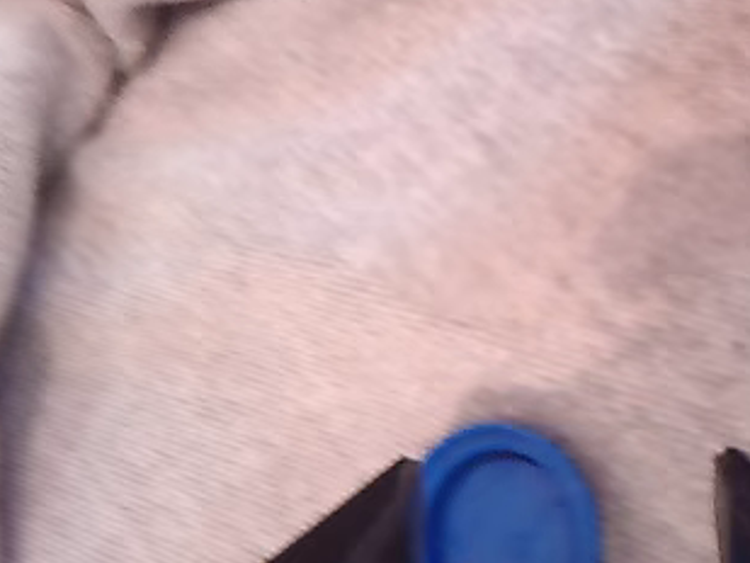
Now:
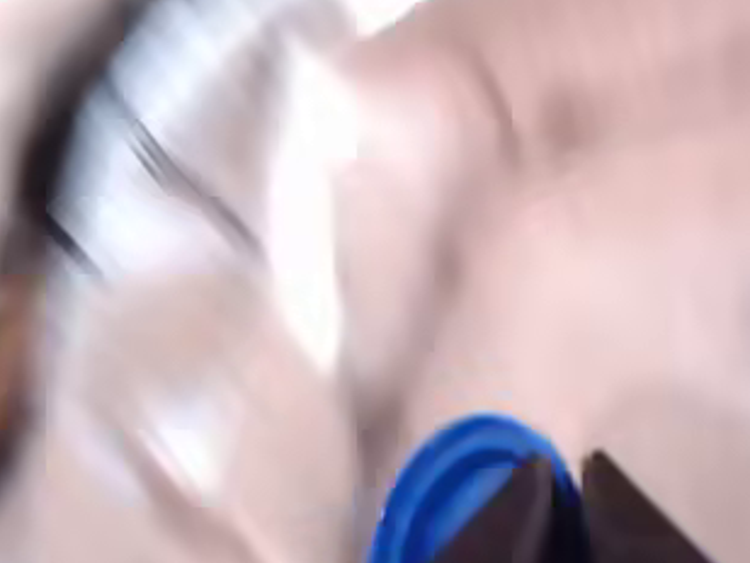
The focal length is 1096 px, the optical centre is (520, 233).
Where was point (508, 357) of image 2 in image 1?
[189, 319]
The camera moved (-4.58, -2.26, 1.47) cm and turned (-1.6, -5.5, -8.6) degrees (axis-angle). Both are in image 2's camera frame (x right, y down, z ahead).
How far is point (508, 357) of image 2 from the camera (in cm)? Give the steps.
Same point in image 1: (189, 319)
Lens distortion: small
With the camera's turn undone = (189, 319) rotated by (1.6, 5.5, 8.6) degrees = (294, 245)
Shift in x = 294 - 508 = -214 px
Pixels from centre = 294 - 520 = -226 px
Depth = (focal length × move right - pixels from centre × move ahead) / shift = (1096 × (-4.58) - (-226) × 1.47) / (-214) = (-5019.68 - (-332.22)) / (-214) = -4687.46 / (-214) = 21.9 cm
